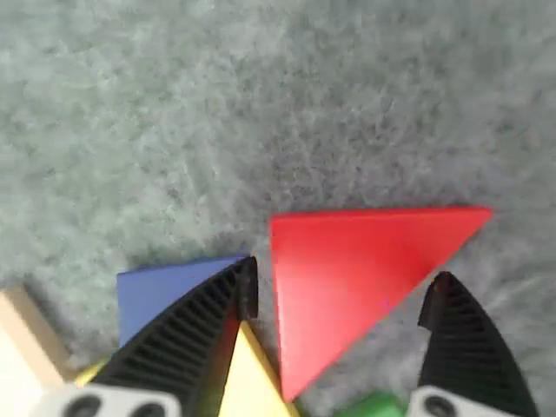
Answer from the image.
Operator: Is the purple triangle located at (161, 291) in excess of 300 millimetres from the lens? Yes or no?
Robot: no
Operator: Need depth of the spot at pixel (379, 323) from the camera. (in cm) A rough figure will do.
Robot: 14
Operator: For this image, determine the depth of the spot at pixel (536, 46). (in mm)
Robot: 117
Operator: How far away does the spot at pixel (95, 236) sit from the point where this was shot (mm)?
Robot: 148
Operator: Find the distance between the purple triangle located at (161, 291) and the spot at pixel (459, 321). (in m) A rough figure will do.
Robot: 0.10
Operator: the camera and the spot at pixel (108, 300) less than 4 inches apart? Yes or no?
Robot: no
